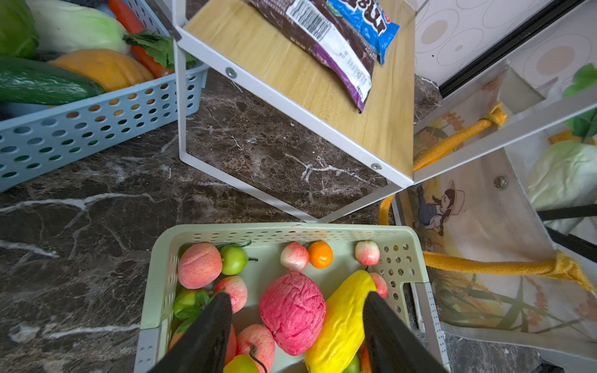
how far in front of the tool tip is the cabbage seen at [73, 27], along the approach

I'd say 19.0cm.

Project the fingertip-to-green basket seen at [401, 267] vector onto the approach axis: how long is it?

About 14.4cm.

How far does the camera sit from the cucumber seen at [63, 87]?

About 15.5cm.

